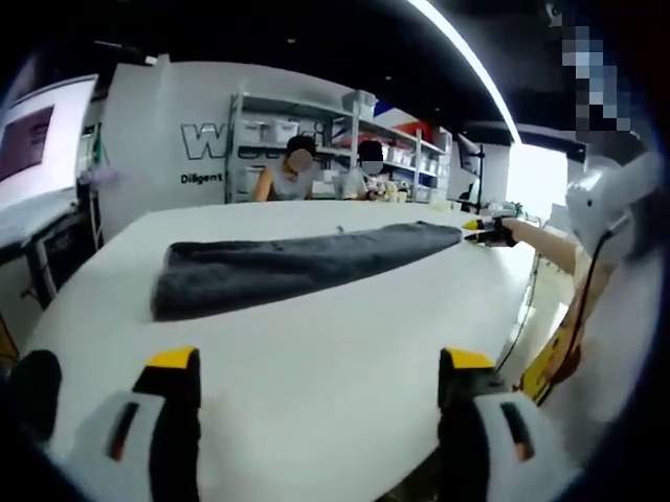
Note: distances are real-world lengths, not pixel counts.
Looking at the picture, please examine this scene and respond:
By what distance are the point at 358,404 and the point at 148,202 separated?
3050 mm

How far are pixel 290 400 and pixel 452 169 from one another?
21.878ft

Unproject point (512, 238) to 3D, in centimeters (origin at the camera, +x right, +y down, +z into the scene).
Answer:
(52.9, -3.5, 47.6)

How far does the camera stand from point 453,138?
5.030 m

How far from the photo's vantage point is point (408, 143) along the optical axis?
4.256 m

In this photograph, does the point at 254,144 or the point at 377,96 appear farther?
the point at 377,96

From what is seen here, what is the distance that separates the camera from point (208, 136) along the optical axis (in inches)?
91.11

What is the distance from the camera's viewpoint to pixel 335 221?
28.05 inches

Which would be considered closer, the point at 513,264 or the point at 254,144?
the point at 513,264

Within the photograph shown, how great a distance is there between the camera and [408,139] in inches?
153.46

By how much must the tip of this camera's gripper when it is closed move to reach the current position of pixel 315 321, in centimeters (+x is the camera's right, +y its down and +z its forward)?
(-1.1, 2.1, 9.0)

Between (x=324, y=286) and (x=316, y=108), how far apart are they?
9.931 ft

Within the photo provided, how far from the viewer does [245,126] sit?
6.750 ft

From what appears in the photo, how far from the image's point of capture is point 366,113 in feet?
10.055

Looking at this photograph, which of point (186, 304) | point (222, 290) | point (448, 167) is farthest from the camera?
point (448, 167)

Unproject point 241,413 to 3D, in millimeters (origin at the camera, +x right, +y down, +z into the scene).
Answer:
(-56, 104, 105)

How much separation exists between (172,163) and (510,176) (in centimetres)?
732.5

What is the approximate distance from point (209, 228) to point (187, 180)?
8.146ft

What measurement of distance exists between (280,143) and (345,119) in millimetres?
1567

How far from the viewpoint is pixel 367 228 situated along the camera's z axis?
2.104 feet

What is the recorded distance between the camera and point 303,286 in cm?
27.1

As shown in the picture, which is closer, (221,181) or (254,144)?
(254,144)

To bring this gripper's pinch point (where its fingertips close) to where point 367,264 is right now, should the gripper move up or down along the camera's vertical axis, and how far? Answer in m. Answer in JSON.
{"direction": "up", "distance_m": 0.030}

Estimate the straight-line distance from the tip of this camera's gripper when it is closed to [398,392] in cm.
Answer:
7.4

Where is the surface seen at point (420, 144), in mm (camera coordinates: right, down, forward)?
(1887, -2204, 3937)

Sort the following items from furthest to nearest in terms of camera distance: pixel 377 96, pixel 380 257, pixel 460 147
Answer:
pixel 377 96 > pixel 460 147 > pixel 380 257

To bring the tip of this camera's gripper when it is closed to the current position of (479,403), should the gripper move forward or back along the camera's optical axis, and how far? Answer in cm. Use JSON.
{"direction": "back", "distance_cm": 7.5}
